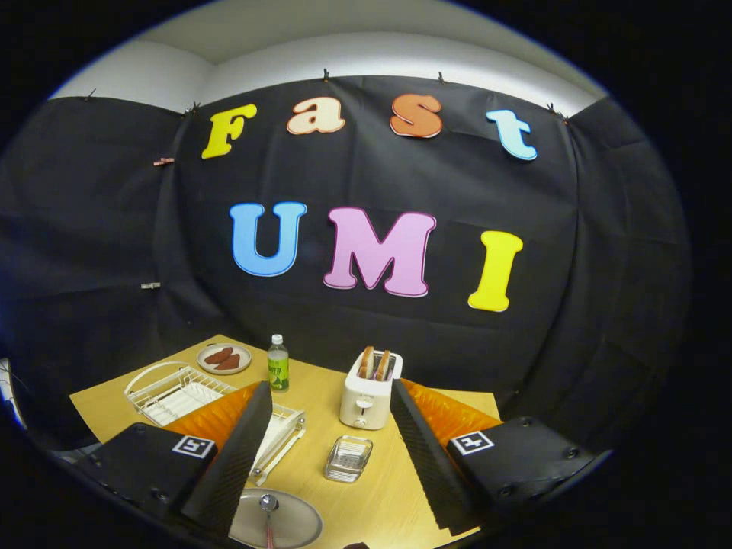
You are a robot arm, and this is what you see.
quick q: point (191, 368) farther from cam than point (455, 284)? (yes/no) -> No.
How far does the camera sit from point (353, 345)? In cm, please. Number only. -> 84.6
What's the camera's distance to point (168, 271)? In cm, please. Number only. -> 93.4
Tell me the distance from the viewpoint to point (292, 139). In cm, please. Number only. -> 78.2
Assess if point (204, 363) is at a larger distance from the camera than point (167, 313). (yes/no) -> No.
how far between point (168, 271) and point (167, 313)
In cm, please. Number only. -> 24.0
